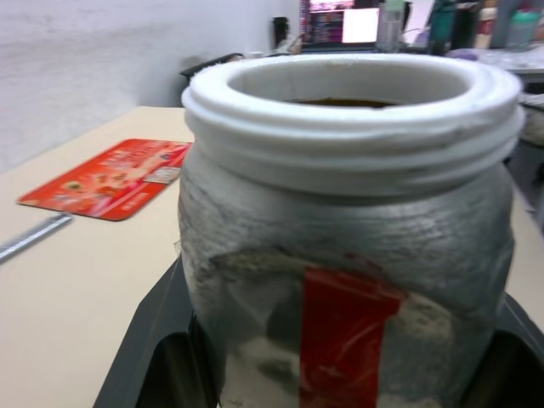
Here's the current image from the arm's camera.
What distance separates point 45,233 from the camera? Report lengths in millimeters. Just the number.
423
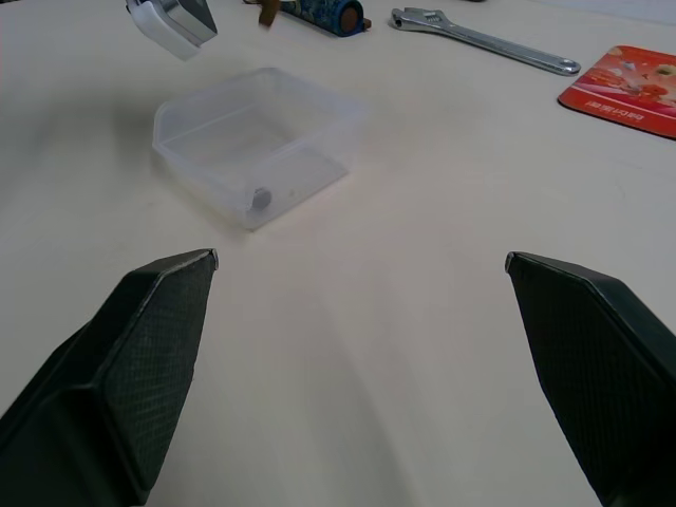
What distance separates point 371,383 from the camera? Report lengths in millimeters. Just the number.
188
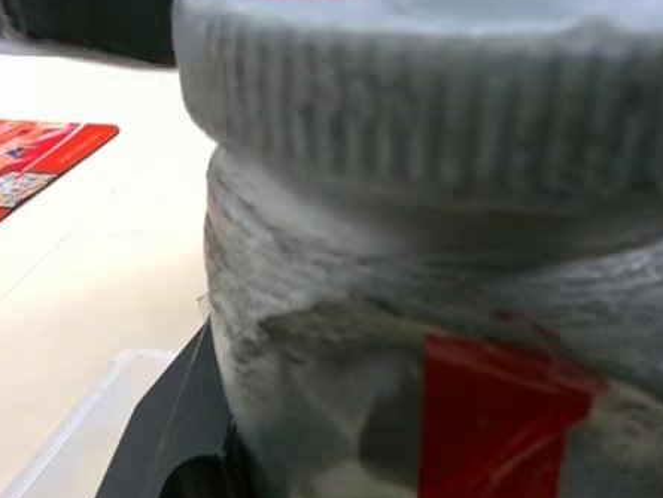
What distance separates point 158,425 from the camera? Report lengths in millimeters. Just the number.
65
